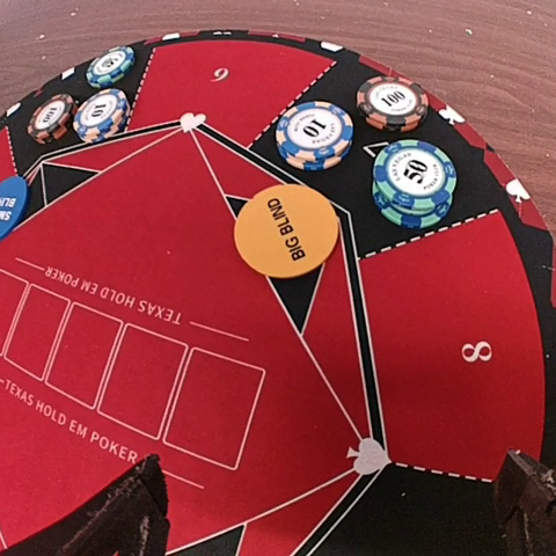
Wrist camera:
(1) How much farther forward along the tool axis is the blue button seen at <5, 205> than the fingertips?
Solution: Around 13.3 centimeters forward.
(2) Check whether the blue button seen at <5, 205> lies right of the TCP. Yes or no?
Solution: No.
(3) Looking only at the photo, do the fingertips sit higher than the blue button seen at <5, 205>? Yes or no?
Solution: No.
